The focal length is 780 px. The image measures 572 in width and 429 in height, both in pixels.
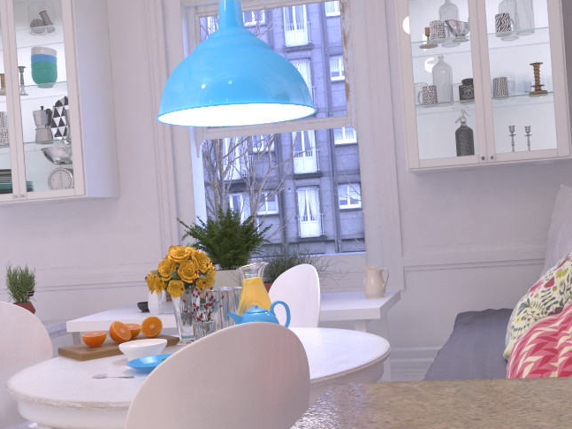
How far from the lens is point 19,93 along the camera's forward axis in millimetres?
4567

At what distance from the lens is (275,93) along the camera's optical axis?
101 inches

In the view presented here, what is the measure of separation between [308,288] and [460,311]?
143 centimetres

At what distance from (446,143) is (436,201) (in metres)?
0.50

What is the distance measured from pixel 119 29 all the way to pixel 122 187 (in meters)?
0.95

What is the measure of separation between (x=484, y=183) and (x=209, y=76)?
7.18ft

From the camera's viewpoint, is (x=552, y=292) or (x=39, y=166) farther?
(x=39, y=166)

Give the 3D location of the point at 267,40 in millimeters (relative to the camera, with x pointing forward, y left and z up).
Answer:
(4743, 109, 1049)

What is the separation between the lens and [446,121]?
3936 millimetres

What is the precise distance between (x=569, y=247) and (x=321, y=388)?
216cm

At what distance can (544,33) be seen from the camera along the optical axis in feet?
12.5

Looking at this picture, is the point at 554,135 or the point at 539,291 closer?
the point at 539,291

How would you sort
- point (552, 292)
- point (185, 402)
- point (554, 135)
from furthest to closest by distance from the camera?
point (554, 135) → point (552, 292) → point (185, 402)

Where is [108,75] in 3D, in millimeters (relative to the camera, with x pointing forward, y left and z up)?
(4813, 1066, 836)

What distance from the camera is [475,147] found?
12.8 feet

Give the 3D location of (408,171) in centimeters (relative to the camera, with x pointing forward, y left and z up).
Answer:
(400, -63, 22)

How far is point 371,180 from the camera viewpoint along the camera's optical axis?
4.47 meters

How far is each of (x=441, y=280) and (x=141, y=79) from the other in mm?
2152

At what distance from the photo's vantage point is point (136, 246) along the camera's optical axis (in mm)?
4827

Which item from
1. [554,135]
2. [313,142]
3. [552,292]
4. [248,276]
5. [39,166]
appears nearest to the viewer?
[552,292]

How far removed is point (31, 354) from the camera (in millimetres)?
2657

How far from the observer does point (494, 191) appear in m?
4.26

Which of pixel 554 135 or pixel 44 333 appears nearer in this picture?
pixel 44 333
